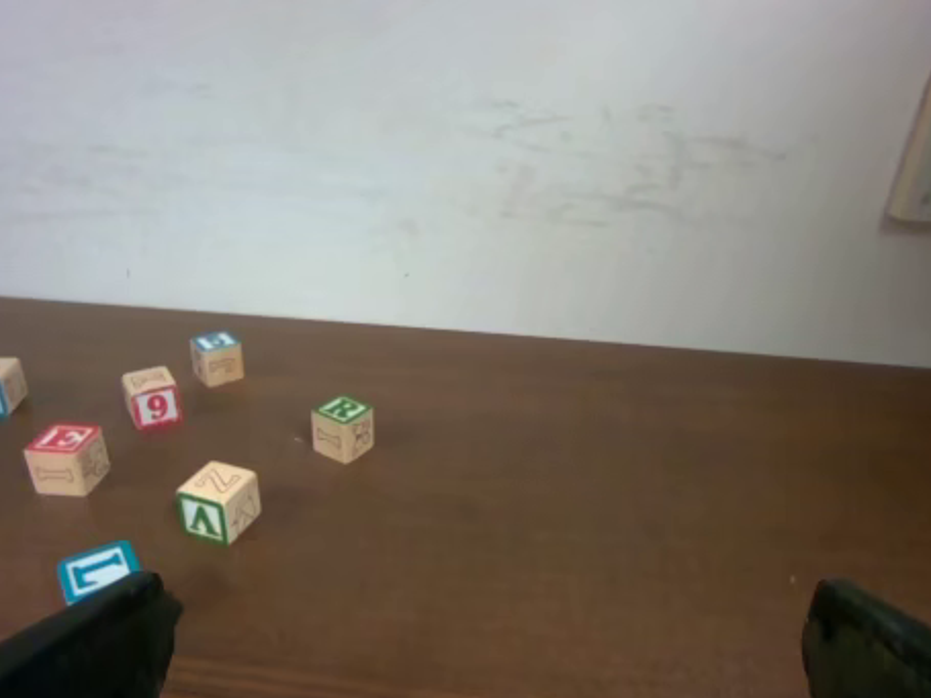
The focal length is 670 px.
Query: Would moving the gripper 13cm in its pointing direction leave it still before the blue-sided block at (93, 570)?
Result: Yes.
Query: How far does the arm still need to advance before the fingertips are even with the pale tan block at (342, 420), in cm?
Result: 30.1cm or so.
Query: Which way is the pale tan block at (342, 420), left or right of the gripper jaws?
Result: For the pale tan block at (342, 420), it's left.
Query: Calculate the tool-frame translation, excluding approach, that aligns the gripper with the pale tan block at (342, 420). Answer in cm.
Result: Go 9.3cm left and 13.7cm down.
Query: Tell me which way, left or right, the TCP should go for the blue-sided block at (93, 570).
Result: Should be left.
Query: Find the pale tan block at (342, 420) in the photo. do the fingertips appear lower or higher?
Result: In the photo, the fingertips appear lower than the pale tan block at (342, 420).
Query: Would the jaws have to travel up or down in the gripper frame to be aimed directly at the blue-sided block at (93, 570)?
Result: Move the gripper down.
